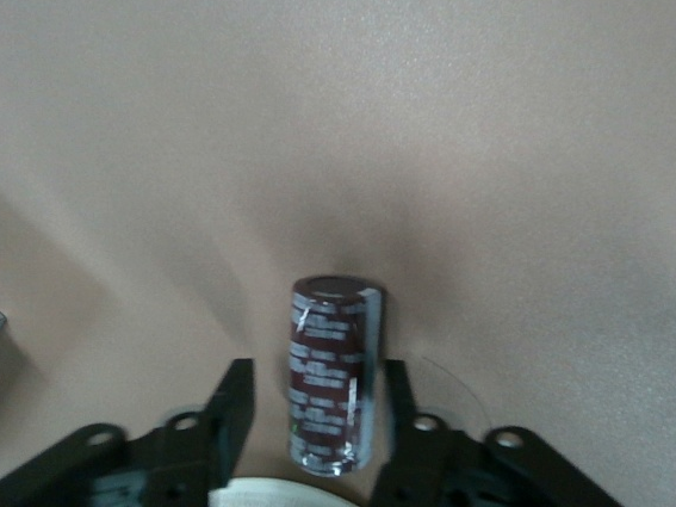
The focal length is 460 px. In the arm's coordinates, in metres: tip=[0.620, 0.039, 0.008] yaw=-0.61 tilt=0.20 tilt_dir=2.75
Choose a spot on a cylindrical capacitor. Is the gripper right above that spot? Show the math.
Cylindrical capacitor: pixel (332, 372)
Spot straight below the gripper: (316, 400)
Offset right in the picture ≈ 0.010 m
Offset up in the picture ≈ 0.018 m
Picture right, in the arm's axes = (cos(yaw), sin(yaw)) = (cos(-0.61), sin(-0.61)) = (0.820, -0.573)
Picture up, in the arm's axes = (-sin(yaw), cos(yaw)) = (0.573, 0.820)
Move = offset right · picture right + offset up · picture up = 0.010 · (0.820, -0.573) + 0.018 · (0.573, 0.820) = (0.019, 0.009) m
Target = tip + move = (0.620, 0.039) + (0.019, 0.009) = (0.639, 0.048) m
Distance to move = √(0.019² + 0.009²) = 0.021 m
Lined up (within 0.02 m)? 0.021 ≥ 0.02, so no
